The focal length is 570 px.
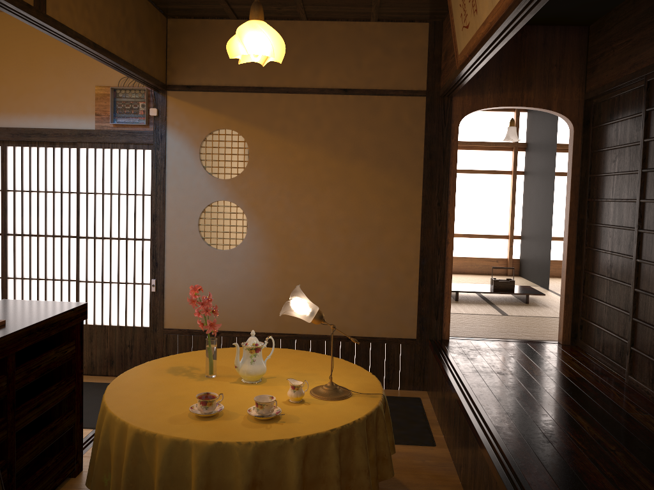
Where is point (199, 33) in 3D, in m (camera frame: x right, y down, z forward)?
(-1.05, -1.61, 4.67)

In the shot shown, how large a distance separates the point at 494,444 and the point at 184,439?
4.91ft

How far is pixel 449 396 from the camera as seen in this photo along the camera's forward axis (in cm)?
367

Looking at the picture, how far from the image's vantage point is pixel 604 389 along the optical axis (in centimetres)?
359

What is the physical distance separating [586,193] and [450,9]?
6.36 feet

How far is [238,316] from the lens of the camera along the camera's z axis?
4.79 metres

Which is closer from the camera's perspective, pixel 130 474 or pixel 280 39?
pixel 130 474

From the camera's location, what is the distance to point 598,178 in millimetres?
4396

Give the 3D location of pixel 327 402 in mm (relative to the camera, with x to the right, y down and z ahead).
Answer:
(4, 777, 2520)

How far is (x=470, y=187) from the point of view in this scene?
1300cm

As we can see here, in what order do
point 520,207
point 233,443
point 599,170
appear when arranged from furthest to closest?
point 520,207
point 599,170
point 233,443

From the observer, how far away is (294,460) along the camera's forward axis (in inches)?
83.8

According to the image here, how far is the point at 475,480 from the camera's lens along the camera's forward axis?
2874mm

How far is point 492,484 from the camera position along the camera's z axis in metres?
2.55

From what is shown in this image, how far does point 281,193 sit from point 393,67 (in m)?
1.37

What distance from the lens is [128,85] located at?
4.70m

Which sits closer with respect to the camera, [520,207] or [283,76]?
[283,76]

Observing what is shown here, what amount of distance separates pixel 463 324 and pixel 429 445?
5.93 feet

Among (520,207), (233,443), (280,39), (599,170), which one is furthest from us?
(520,207)

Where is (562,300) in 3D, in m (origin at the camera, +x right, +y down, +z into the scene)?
(1.95, 0.59, 4.68)

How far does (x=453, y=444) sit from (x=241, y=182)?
2.59 meters

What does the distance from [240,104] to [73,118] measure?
142 centimetres

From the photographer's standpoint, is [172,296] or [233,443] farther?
[172,296]
